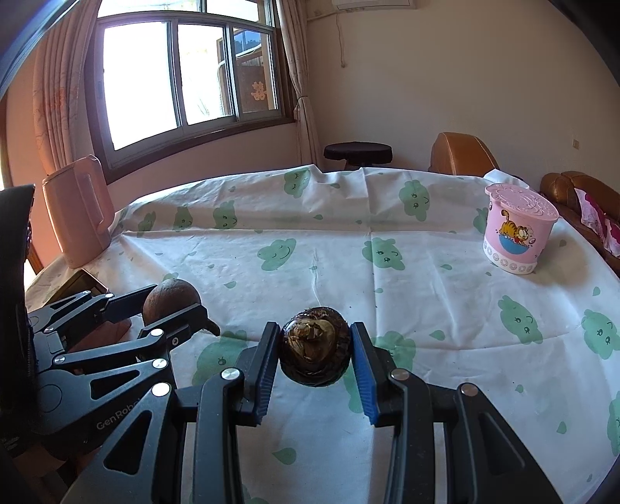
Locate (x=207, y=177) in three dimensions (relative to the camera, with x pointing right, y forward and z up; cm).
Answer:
(-69.0, 138.0, 58.7)

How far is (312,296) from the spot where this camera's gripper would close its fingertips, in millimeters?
88

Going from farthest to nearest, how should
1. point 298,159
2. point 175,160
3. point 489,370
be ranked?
point 298,159, point 175,160, point 489,370

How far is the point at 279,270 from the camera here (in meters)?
0.25

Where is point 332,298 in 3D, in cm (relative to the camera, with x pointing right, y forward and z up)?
(1.7, 21.1, -2.8)

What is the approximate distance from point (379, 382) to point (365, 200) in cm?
27.5

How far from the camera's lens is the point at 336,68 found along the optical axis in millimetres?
1750

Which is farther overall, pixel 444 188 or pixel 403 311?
pixel 444 188

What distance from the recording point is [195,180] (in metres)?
1.30

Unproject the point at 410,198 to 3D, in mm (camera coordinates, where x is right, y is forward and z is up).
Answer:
(134, 299, 95)

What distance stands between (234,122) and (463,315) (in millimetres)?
1901

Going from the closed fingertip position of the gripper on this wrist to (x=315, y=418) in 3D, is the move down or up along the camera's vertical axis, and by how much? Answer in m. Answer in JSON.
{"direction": "down", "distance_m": 0.058}

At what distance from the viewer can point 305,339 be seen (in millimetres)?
105

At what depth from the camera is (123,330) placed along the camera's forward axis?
187 millimetres

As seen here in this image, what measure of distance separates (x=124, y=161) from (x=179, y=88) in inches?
23.23

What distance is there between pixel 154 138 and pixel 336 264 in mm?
1392

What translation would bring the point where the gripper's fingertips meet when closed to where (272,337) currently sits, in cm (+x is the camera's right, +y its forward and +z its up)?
(-2.0, -2.2, 0.4)

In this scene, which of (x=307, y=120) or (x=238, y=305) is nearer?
(x=238, y=305)

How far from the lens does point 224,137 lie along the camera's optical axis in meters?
1.39

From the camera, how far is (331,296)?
0.21 metres

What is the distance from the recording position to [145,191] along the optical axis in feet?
3.32

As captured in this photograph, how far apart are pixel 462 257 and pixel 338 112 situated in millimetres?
2365

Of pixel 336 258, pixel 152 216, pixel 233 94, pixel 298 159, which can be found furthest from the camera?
pixel 298 159

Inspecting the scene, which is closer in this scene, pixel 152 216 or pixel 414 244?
pixel 414 244

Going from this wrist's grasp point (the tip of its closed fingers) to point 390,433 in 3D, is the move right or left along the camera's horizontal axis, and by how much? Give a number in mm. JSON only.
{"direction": "right", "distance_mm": 45}

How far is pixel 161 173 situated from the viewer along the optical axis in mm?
1068

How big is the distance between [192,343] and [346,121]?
2462mm
